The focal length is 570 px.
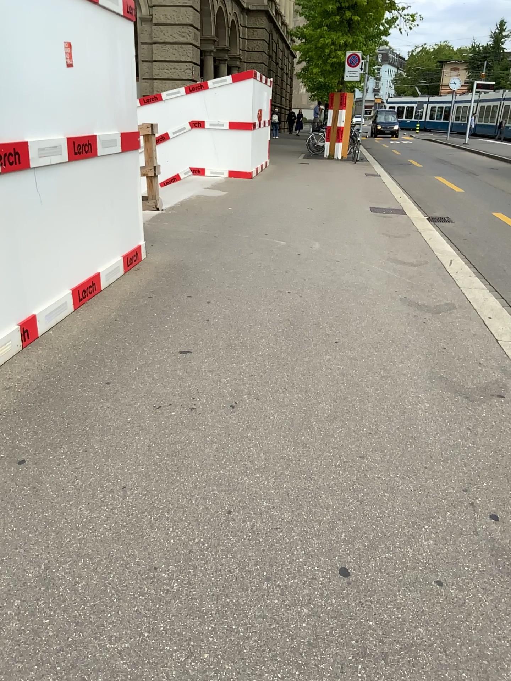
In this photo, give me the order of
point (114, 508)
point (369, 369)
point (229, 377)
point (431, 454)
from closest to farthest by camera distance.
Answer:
point (114, 508), point (431, 454), point (229, 377), point (369, 369)

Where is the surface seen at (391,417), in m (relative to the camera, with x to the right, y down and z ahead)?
(0.66, 0.39, 2.77)

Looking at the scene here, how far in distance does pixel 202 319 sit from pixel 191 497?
1885 mm

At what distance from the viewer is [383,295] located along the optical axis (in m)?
4.58

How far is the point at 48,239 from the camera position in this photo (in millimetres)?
3486

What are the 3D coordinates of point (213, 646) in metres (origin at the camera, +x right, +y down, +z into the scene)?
(-0.12, 0.84, 1.54)

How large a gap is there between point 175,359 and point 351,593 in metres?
1.79

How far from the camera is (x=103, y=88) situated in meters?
4.20

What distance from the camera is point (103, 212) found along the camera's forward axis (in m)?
4.35

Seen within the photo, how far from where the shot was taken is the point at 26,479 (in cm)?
217

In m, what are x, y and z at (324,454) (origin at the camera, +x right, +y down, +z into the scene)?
(0.29, 0.50, 2.44)

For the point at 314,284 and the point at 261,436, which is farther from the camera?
the point at 314,284

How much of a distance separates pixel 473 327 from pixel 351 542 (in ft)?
8.39

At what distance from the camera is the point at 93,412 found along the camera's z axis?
8.66ft

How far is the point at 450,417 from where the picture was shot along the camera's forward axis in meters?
2.81

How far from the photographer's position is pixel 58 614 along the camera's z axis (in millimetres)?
1609

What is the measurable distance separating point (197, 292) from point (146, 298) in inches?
15.9

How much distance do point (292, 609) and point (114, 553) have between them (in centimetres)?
60

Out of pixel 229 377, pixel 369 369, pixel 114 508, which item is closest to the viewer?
pixel 114 508

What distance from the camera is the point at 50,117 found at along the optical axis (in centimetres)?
338

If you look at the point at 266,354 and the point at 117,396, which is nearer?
the point at 117,396

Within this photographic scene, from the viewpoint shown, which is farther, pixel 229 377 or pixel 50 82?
pixel 50 82

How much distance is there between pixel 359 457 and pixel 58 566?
1.27 meters
